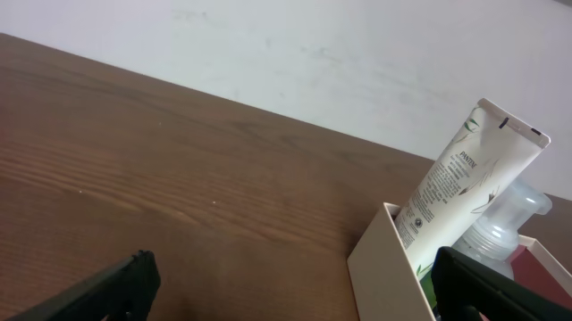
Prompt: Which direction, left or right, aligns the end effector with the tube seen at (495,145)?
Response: Right.

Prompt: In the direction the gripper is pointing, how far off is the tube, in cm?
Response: Approx. 11.8 centimetres.

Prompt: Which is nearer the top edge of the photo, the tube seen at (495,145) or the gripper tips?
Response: The tube seen at (495,145).

